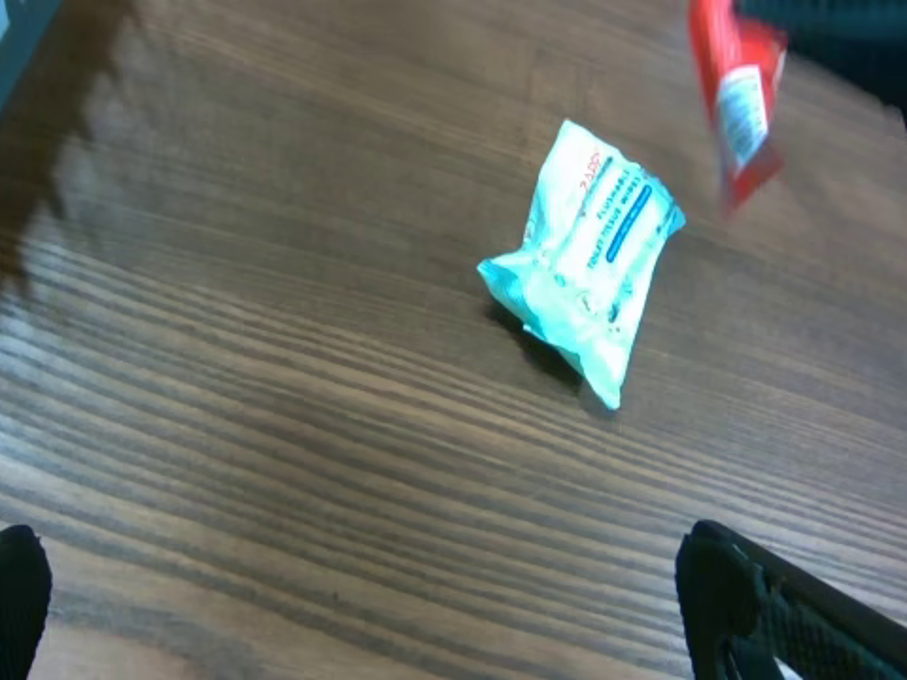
### wrist cam says up or down from the gripper's centerline for the red packet @ column 735, row 44?
Up.

### How far into the scene is the red packet @ column 735, row 44, counting from the camera?
Around 22.7 centimetres.

### Is the gripper to the left of the red packet @ column 735, row 44 in the image?
Yes.

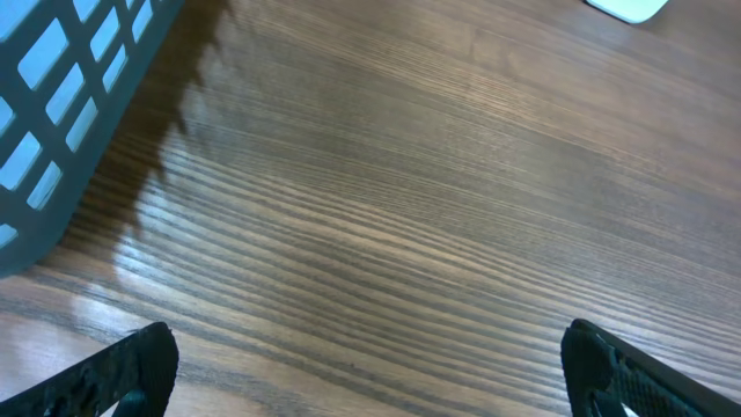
### wrist cam says up or down from the gripper's centerline for the basket @ column 78, row 44?
Up.

### How far into the scene is the basket @ column 78, row 44, counting from the camera?
Around 15.2 centimetres.

### Is the gripper to the left of the basket @ column 78, row 44 in the image?
No.

